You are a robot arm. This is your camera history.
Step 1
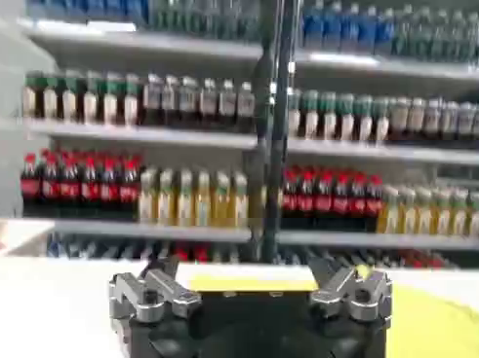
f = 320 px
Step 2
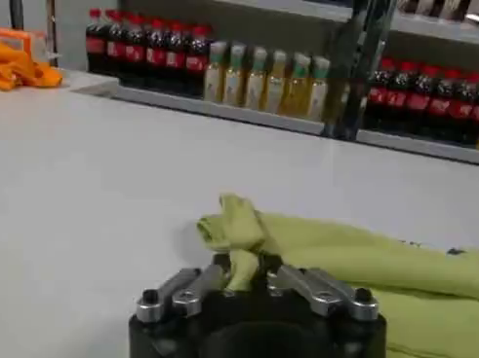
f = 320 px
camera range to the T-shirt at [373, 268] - 0.24 m.
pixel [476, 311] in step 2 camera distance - 0.23 m.
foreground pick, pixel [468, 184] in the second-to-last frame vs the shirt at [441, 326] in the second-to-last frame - The shirt at [441, 326] in the second-to-last frame.
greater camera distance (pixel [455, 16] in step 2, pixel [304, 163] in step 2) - Pixel [455, 16] in step 2.
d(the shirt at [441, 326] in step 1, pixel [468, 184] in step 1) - 1.20 m.
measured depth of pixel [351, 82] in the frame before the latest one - 1.45 m.
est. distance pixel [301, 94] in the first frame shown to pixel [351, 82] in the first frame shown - 0.32 m.
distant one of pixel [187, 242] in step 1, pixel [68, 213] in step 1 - Pixel [187, 242] in step 1.
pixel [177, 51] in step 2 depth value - 1.07 m.
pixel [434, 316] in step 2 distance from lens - 0.22 m.
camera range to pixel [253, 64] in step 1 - 1.32 m.
